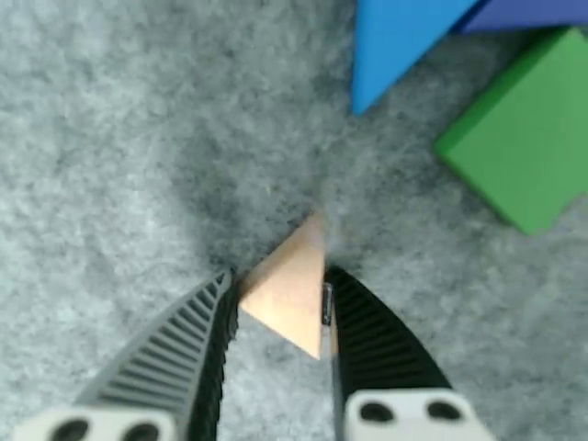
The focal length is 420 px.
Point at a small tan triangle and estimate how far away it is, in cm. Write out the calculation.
Location: (284, 299)
Edge pixels: (243, 282), (322, 285)
Span in pixels = √((322 − 243)² + (285 − 282)²) = 79 px
True span ≈ 2.2 cm
Distance = focal length × true span ÷ span in pixels = 420 × 2.2 ÷ 79 = 11.7 cm
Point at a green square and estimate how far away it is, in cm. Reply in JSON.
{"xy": [519, 152], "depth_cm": 9.4}
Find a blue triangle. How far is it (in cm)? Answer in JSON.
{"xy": [399, 41], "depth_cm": 8.2}
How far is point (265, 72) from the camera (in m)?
0.09
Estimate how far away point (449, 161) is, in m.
0.10
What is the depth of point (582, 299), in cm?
12.8
